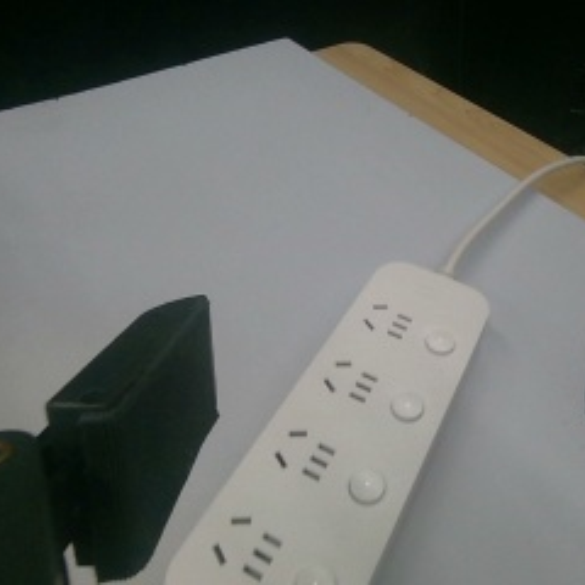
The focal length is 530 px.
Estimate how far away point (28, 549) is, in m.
0.048
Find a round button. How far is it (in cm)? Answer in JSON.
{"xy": [366, 481], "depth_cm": 21.4}
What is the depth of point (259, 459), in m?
0.219
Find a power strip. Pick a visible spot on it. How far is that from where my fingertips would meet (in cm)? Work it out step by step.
Where the fingertips would meet: pixel (387, 323), depth ~ 11.2 cm
Power strip: pixel (298, 525), depth ~ 20.1 cm
Forward = object depth - fingertip depth = 20.1 - 11.2 = 8.9 cm
Right of the fingertips ~ -2.7 cm
Down from the fingertips ~ 8.2 cm
Total distance = sqrt(forward**2 + right**2 + down**2) = sqrt(8.9**2 + (-2.7)**2 + 8.2**2) = 12.4 cm
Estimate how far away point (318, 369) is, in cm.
25.1
